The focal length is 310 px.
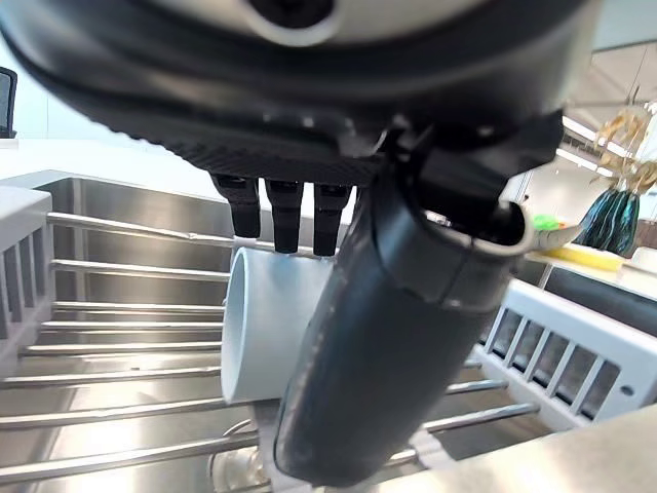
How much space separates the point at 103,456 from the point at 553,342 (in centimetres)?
28.0

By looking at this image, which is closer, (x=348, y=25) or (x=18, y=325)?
(x=348, y=25)

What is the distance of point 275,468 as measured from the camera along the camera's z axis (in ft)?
0.324

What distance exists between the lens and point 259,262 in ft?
0.533

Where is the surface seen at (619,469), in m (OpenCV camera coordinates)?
(0.081, 0.062, 0.090)

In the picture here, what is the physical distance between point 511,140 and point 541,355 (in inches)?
9.94

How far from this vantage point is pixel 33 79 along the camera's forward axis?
0.158ft

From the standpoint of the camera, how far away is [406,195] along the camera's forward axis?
0.055 metres

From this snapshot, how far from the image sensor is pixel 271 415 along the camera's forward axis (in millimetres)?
131

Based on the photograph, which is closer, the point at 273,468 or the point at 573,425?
the point at 273,468

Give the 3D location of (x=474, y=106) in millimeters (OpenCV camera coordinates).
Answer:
(21, -24, 49)

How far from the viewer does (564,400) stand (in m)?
0.230

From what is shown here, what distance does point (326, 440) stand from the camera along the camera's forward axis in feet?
0.244

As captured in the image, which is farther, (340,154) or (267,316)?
(267,316)

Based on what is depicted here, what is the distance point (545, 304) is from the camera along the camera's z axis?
0.249 meters

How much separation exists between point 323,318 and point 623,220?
3.488 feet

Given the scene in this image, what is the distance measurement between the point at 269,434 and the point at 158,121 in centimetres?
10.9

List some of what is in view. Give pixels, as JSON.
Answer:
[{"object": "cup", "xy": [257, 330]}]
